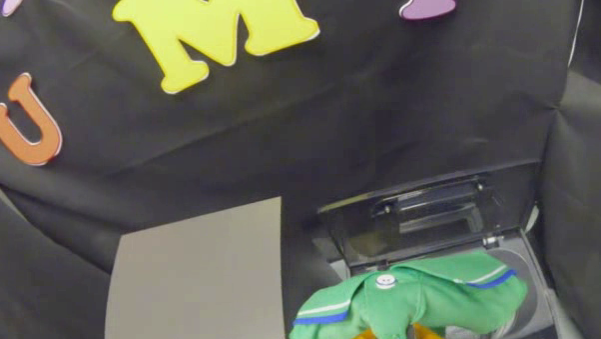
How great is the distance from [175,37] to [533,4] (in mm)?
755

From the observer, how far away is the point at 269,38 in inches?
23.56

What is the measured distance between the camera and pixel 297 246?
0.520 metres

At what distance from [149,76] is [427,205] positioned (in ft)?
2.113

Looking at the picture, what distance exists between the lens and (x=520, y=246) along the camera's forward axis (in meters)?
0.505

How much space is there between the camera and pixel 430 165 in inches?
37.76

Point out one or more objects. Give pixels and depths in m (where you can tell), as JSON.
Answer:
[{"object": "green garment", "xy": [410, 300]}, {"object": "flat grey panel", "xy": [197, 293], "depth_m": 0.421}, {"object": "drum", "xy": [475, 330]}]

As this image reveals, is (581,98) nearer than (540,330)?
No

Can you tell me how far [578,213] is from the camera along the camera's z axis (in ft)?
2.207

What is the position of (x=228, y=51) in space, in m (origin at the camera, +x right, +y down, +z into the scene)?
(-0.165, -0.273, 0.610)

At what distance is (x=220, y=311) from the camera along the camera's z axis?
388 millimetres

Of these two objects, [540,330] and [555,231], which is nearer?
[540,330]

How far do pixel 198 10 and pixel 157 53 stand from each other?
133mm

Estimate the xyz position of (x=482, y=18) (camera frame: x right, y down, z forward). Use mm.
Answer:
(375, -418, 575)

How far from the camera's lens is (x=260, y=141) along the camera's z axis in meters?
0.832

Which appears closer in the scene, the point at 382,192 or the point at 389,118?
the point at 382,192

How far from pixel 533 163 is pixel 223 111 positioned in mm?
659

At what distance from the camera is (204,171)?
34.84 inches
